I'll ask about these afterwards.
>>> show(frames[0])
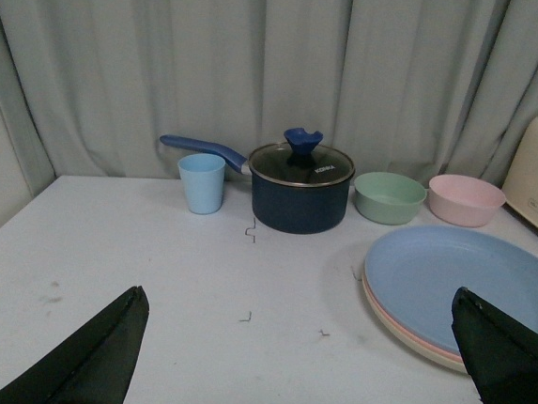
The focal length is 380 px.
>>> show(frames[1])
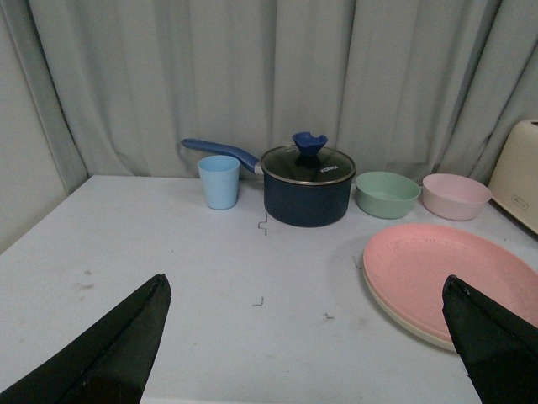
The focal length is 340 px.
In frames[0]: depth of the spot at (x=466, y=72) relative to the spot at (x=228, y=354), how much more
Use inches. About 8.8in.
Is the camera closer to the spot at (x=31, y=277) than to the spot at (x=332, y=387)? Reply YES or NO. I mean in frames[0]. NO.
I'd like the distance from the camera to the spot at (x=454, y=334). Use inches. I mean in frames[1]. 3.7in from the camera.
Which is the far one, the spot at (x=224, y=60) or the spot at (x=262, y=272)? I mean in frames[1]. The spot at (x=224, y=60) lies farther out.
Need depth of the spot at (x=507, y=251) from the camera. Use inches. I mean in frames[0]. Estimated at 19.8in.
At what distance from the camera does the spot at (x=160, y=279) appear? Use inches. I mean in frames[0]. Somewhere near 19.2in.
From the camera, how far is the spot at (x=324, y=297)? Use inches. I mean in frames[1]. It's roughly 17.5in from the lens.
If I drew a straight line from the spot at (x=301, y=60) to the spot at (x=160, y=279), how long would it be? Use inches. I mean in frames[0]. Looks like 15.5in.
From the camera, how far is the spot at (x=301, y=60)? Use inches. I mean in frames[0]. Looks like 23.5in.
